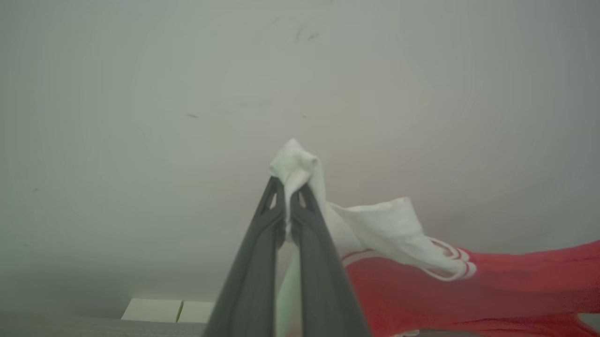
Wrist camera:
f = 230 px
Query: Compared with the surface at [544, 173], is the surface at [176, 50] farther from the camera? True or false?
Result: false
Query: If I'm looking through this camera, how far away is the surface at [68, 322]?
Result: 20 cm
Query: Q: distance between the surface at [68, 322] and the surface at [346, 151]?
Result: 33 cm
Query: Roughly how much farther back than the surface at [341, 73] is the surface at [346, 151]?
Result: 4 cm
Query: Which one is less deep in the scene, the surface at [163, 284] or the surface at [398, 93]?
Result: the surface at [398, 93]
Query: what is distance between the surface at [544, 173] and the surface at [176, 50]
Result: 49 cm
